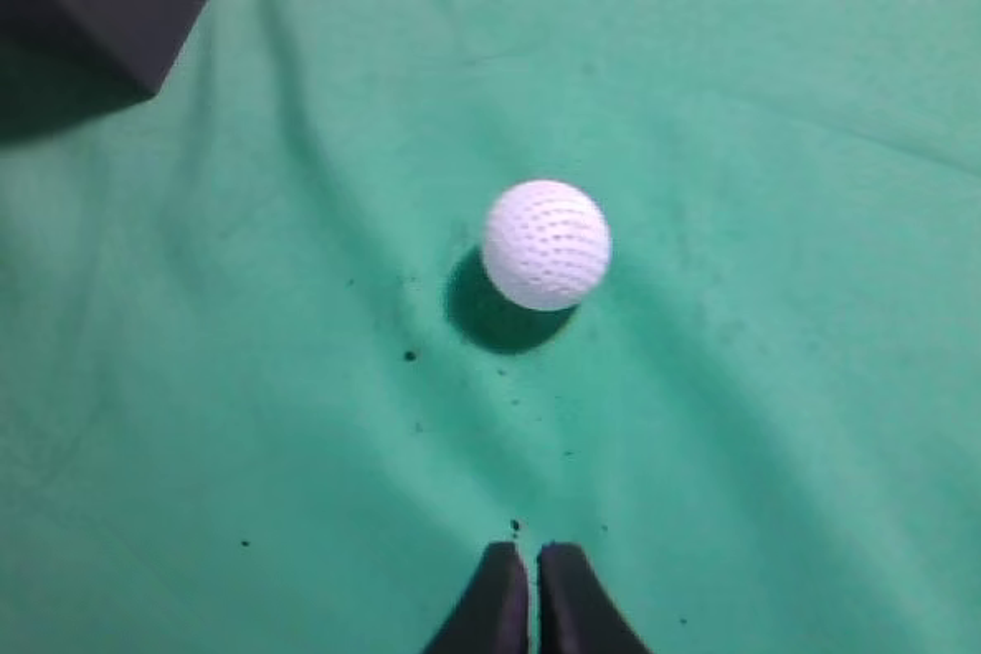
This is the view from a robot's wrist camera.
(1) If you index the photo as a matrix with rows counted from the top, does the cube located at column 93, row 40 sit in an earlier row than the ball located at column 547, row 245? Answer in JSON.
Solution: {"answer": "yes"}
(2) Suppose the arm on whichever side of the frame is closer handles the cube located at column 93, row 40. Is that the left-side arm? Answer in JSON.
Solution: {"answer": "yes"}
(3) If the arm must grab whichever item is horizontally nearer the left edge of the image, which does it take, the cube located at column 93, row 40 or the ball located at column 547, row 245? Answer in JSON.
Solution: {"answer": "the cube"}
